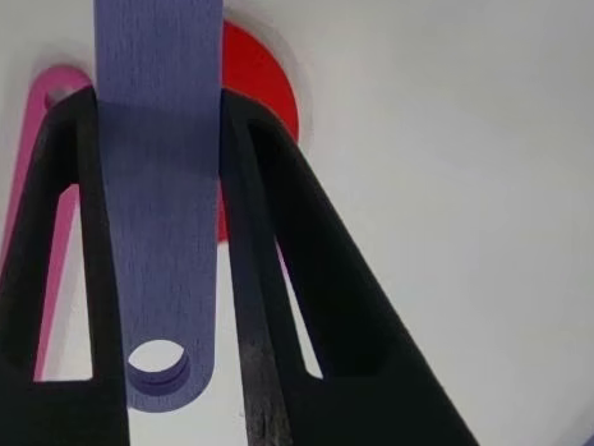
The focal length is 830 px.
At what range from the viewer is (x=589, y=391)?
0.959 ft

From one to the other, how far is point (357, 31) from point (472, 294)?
90 mm

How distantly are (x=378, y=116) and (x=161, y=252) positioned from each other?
0.122 meters

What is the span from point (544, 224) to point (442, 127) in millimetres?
45

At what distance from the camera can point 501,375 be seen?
28.2cm

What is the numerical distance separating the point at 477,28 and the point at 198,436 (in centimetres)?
14.7

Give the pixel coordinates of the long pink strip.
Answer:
(21,173)

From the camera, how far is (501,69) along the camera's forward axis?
24.1 cm

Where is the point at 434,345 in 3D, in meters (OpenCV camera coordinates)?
(0.040, 0.037, 0.273)

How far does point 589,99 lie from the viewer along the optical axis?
25.1cm

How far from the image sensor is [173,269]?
13.0 centimetres

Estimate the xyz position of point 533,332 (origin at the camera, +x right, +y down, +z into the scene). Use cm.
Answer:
(6.9, 3.3, 27.9)

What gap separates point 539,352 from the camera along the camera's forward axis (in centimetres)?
28.2

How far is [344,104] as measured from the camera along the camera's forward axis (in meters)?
0.234

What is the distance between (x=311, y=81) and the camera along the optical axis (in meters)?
0.229

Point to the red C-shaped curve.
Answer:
[257,84]
